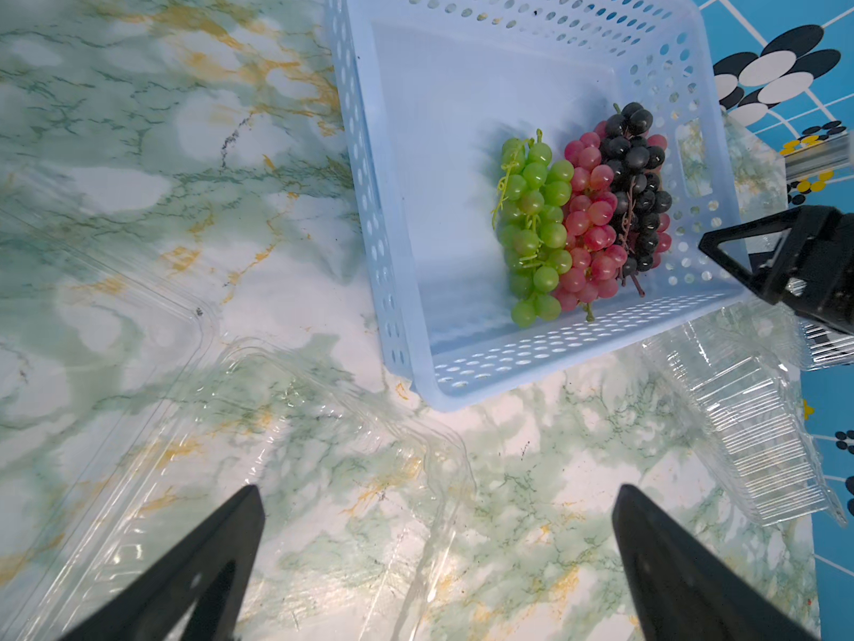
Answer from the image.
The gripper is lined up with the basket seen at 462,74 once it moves 26 millimetres to the right and 110 millimetres up.
